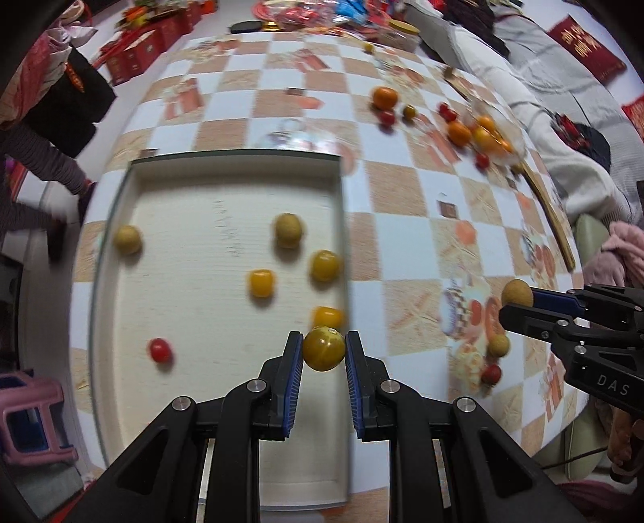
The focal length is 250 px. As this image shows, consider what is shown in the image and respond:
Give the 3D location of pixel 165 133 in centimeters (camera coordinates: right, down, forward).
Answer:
(-19.1, -17.1, 21.8)

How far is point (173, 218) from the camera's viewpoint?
0.193m

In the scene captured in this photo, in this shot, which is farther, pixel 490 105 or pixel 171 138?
pixel 490 105

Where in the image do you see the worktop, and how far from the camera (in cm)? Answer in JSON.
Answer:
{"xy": [403, 225], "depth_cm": 23.2}

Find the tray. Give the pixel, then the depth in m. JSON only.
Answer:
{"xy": [121, 225], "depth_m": 0.172}

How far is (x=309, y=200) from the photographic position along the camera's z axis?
0.720 feet

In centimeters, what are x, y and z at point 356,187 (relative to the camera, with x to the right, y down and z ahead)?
(3.2, -8.6, 23.5)

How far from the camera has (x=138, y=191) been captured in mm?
192

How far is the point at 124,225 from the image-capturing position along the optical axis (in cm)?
17.6

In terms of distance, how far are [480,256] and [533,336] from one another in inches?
6.05

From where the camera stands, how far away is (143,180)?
19.3 centimetres

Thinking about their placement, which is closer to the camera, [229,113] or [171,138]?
[171,138]

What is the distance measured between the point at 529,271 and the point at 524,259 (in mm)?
18

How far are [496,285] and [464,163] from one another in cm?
16.8

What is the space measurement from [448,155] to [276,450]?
0.380m

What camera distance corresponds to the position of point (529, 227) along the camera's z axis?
0.894 ft

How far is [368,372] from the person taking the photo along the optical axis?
0.089 m

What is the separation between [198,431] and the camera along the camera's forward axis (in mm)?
62

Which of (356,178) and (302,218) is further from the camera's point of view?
(356,178)
